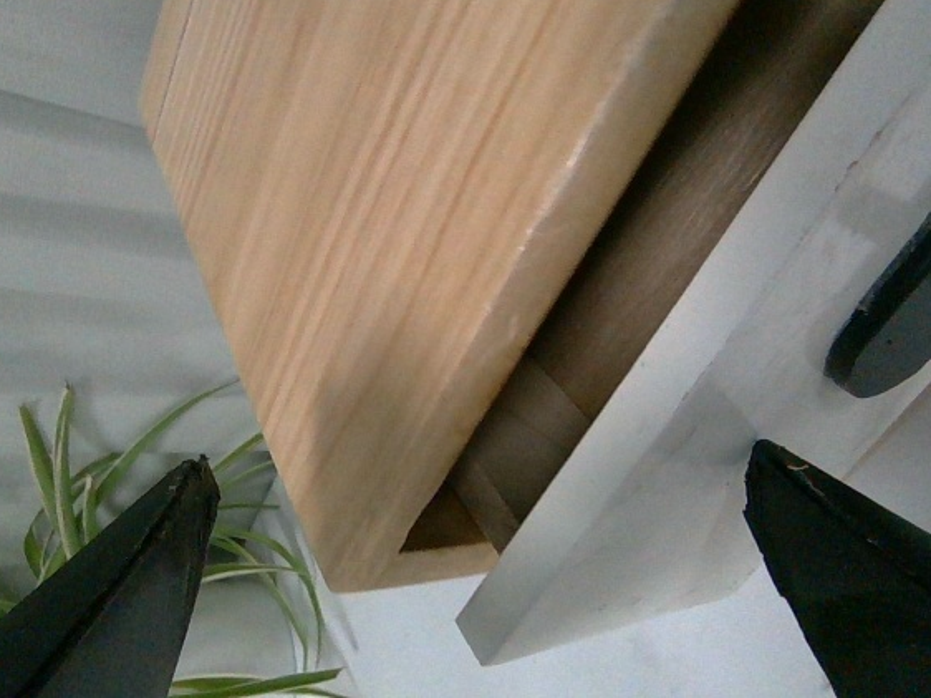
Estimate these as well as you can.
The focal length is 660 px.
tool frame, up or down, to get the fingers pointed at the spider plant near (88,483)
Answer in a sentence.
In the end effector's frame, the vertical direction toward the spider plant near (88,483) is down.
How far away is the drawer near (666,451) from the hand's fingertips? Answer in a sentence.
From the fingertips, the distance to the drawer near (666,451) comes to 3.0 cm.
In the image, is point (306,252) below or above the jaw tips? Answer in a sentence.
In the image, point (306,252) is above the jaw tips.
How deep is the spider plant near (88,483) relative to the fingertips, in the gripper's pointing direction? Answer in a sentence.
The axial distance from the jaws to the spider plant near (88,483) is 26.0 cm.
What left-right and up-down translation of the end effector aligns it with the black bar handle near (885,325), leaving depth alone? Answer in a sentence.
For a straight-on approach to the black bar handle near (885,325), shift the end effector 6.0 cm right and 2.1 cm up.
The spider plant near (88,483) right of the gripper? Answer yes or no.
No
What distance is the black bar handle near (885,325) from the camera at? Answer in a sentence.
From the lens, the black bar handle near (885,325) is about 9.3 cm away.
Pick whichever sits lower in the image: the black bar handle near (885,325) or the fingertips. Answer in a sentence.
In the image, the fingertips appear lower than the black bar handle near (885,325).
